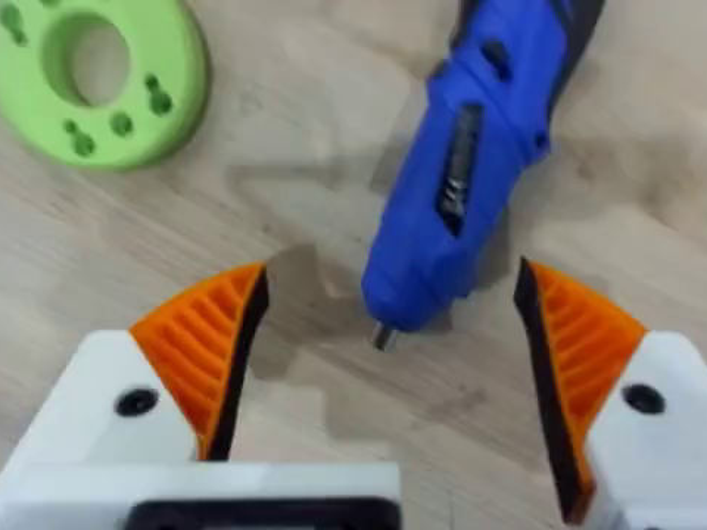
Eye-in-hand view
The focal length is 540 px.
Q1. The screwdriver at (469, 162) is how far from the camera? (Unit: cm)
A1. 21 centimetres

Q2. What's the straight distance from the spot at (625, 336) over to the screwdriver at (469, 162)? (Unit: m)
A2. 0.10 metres

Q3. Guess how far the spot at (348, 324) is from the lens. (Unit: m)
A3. 0.27 metres

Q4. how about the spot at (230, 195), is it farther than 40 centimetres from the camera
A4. No

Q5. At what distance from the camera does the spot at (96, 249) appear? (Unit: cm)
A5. 27 centimetres

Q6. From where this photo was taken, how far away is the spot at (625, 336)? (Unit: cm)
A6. 14 centimetres

